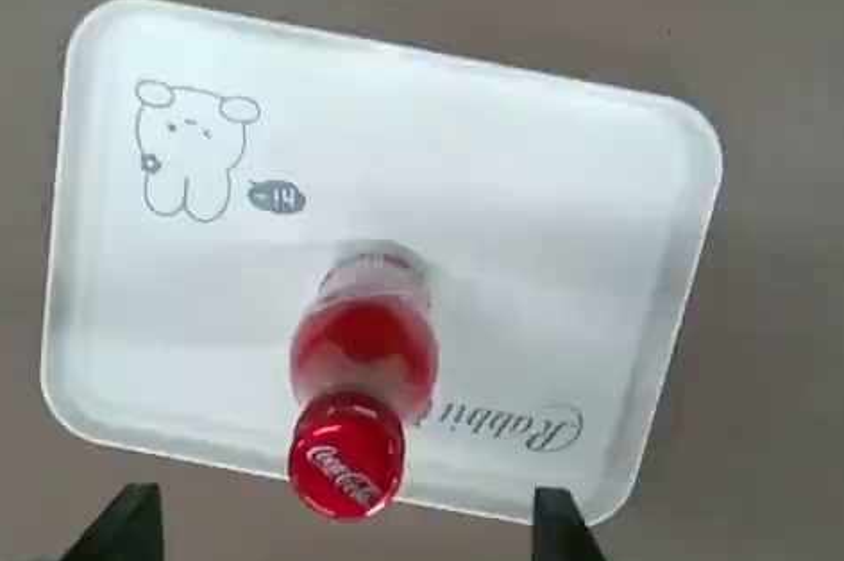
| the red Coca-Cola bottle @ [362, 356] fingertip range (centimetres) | 6 |
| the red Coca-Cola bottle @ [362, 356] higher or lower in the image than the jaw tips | higher |
